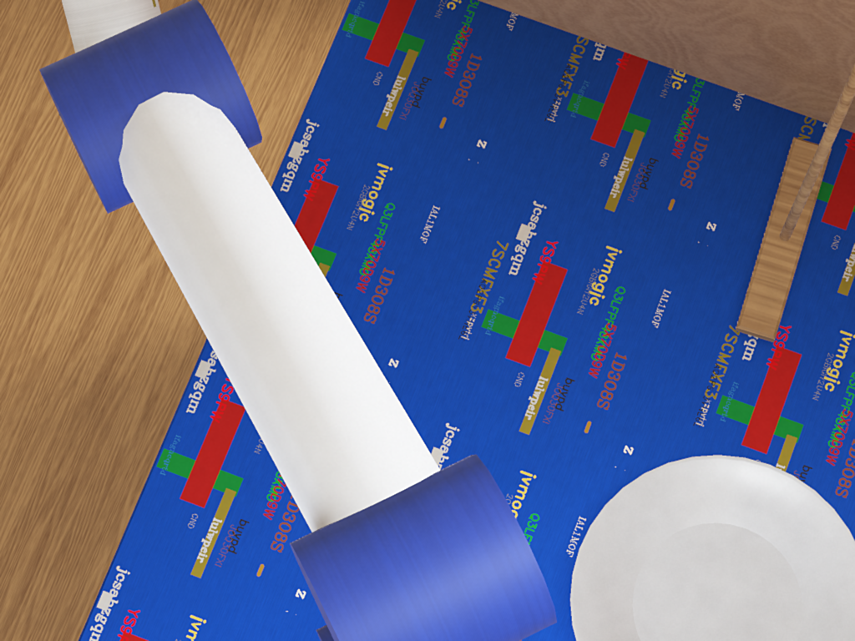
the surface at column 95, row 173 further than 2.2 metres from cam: No
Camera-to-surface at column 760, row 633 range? ~1.73 metres
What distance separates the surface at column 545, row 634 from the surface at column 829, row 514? ~0.22 metres
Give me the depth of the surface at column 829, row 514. ~1.73 metres
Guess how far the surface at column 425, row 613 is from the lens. ~1.17 metres
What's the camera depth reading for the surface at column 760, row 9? ~1.70 metres
